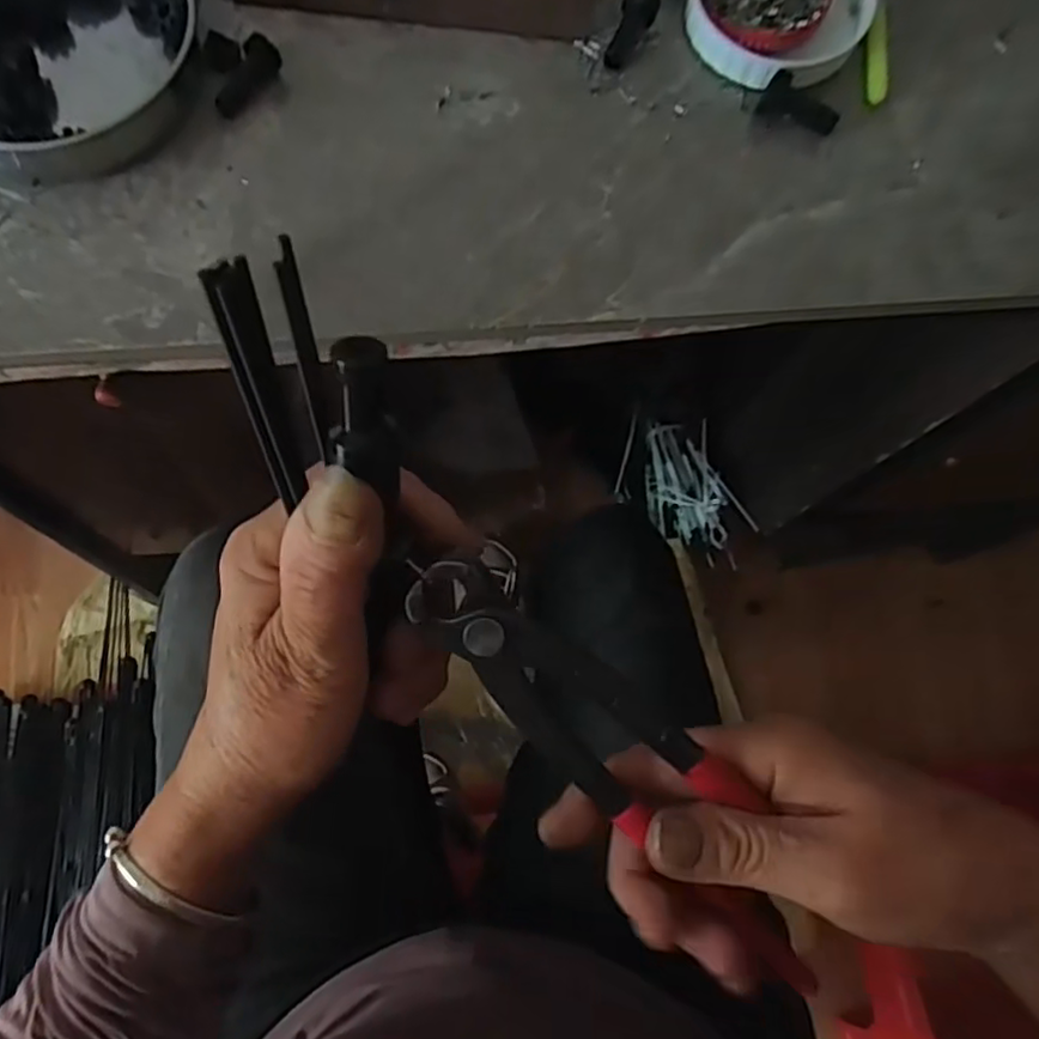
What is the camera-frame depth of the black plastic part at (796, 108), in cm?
36.4
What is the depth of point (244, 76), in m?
0.359
